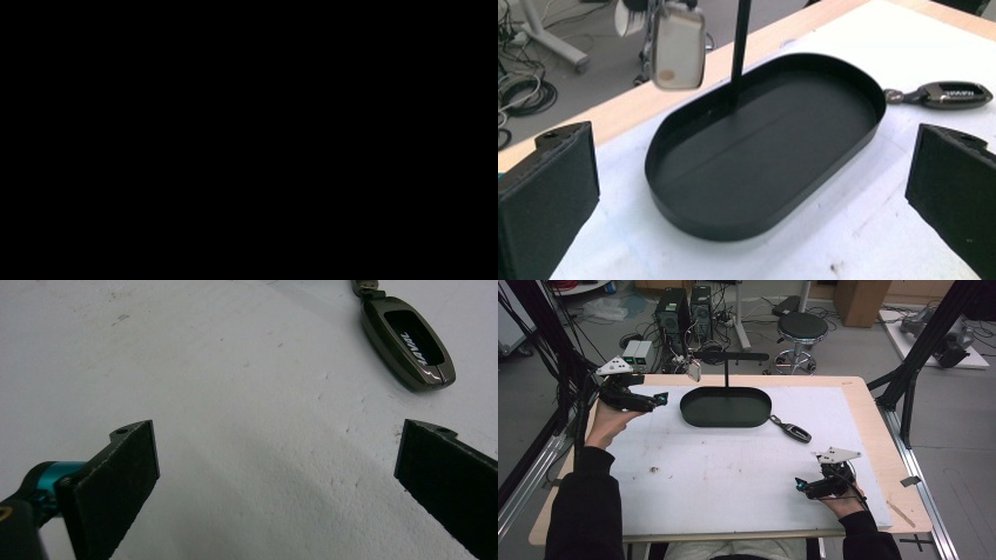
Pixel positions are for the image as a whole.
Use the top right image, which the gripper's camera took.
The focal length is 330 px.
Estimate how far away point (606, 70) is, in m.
1.497
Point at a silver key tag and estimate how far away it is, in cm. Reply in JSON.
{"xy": [677, 47], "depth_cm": 24.2}
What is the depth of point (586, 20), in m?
1.826
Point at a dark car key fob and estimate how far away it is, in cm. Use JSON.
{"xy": [945, 96], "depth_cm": 39.6}
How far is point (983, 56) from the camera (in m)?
0.487
